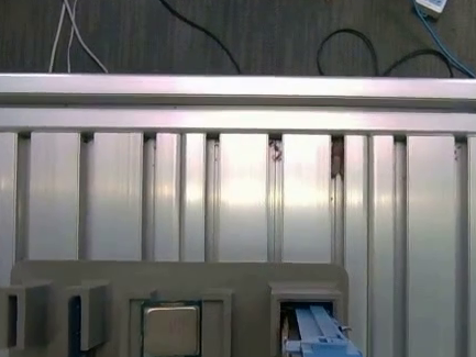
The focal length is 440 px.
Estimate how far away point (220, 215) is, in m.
0.278
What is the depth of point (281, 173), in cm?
28.3
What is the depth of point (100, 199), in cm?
27.7
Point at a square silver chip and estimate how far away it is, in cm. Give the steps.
Location: (172, 325)
Edges: (143, 332), (199, 332)
Span in the image = 199 - 143 = 56 px
True span ~ 3.2 cm
Distance = focal length * true span / span in the image = 440 * 3.2 / 56 = 25.1 cm
